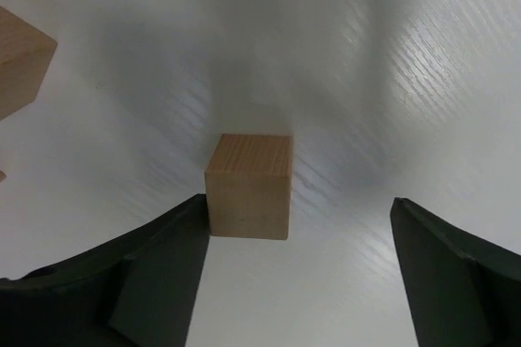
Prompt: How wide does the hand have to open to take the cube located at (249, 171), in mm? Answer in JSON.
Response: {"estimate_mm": 29}

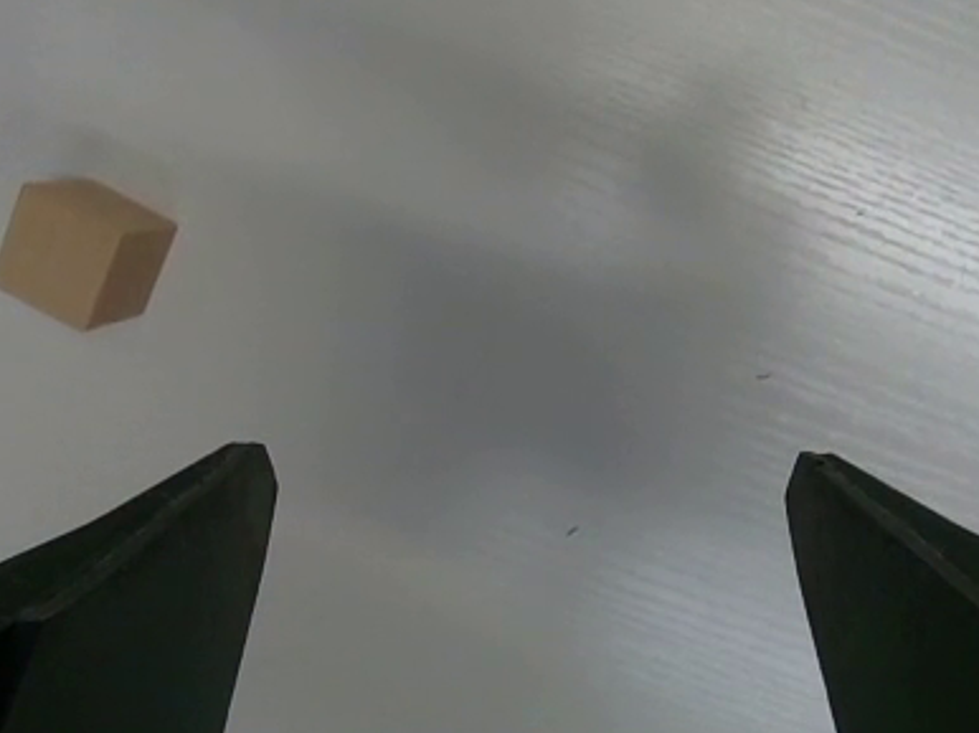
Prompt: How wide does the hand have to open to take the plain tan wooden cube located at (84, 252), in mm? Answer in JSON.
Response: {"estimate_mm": 40}

